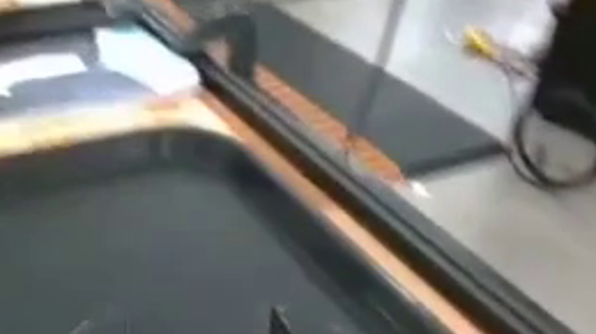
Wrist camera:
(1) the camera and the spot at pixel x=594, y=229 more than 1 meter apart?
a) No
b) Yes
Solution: b
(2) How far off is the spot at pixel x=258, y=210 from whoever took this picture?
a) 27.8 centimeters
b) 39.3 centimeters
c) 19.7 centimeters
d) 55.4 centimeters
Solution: d
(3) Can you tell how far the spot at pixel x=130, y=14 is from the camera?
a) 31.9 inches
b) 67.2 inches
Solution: a
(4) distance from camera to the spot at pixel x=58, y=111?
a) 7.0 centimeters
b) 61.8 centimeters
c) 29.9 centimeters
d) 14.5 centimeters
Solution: b
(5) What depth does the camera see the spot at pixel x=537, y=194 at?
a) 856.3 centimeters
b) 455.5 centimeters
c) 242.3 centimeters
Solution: c
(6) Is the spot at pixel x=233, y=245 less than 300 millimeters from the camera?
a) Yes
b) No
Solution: b
